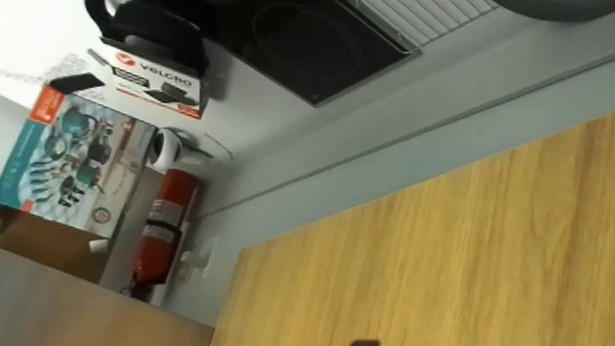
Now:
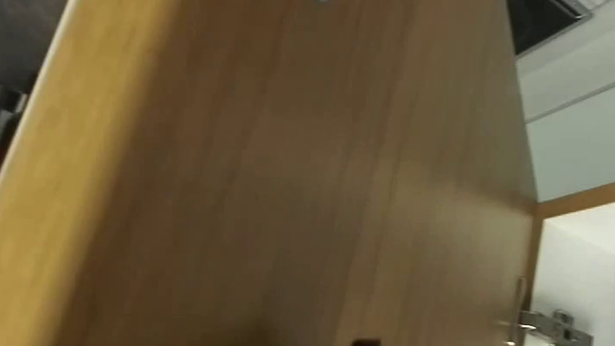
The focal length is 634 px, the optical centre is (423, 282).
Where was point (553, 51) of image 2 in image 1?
[386, 85]
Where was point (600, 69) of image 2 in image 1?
[426, 108]
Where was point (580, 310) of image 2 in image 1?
out of view
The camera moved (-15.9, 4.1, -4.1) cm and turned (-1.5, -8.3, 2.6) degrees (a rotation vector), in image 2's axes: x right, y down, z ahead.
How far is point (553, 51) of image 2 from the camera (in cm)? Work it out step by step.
Same point in image 1: (386, 85)
Lens distortion: small
With the camera's turn undone = (386, 85) rotated by (1.5, 8.3, -2.6) degrees = (469, 66)
Parallax in x = 469 − 553 = -84 px
Pixels from centre = 469 − 423 = 46 px
Depth = (focal length × move right − pixels from centre × move ahead) / parallax = (634 × (-15.9) − 46 × (-4.1)) / (-84) = (-10080.6 − (-188.6)) / (-84) = -9892 / (-84) = 117.8 cm
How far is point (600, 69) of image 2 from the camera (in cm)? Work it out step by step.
Same point in image 1: (426, 108)
Lens distortion: small
With the camera's turn undone = (426, 108) rotated by (1.5, 8.3, -2.6) degrees = (510, 86)
Parallax in x = 510 − 600 = -90 px
Pixels from centre = 510 − 423 = 87 px
Depth = (focal length × move right − pixels from centre × move ahead) / parallax = (634 × (-15.9) − 87 × (-4.1)) / (-90) = (-10080.6 − (-356.7)) / (-90) = -9723.9 / (-90) = 108.0 cm
